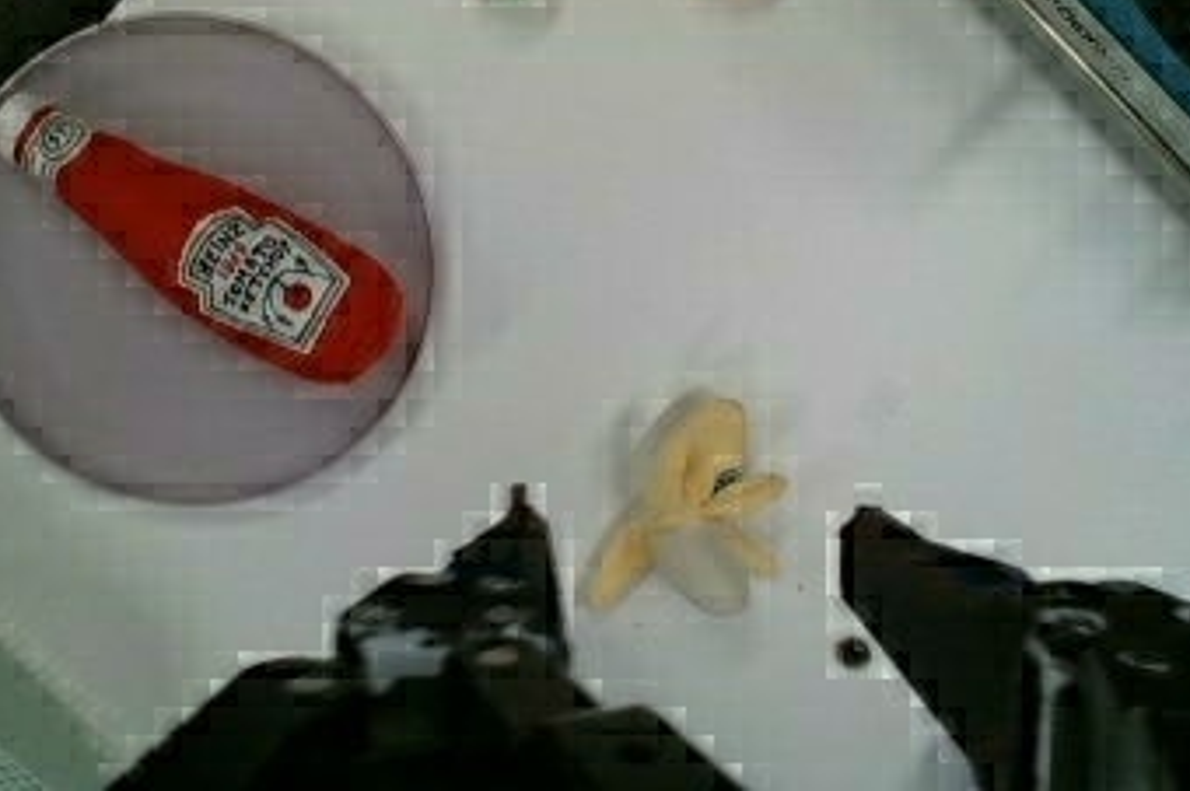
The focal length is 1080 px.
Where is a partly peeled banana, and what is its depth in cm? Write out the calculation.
Pixel: (694, 505)
Edges: (636, 491), (774, 560)
Apparent size = √((774 − 636)² + (560 − 491)²) = 154 px
Actual size ≈ 7.8 cm
Depth = focal length × actual size / apparent size = 1080 × 7.8 / 154 = 54.7 cm
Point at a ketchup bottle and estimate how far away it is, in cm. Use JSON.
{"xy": [201, 267], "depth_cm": 49.8}
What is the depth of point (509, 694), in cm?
10.2
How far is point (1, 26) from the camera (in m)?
1.322
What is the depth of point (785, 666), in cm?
56.1
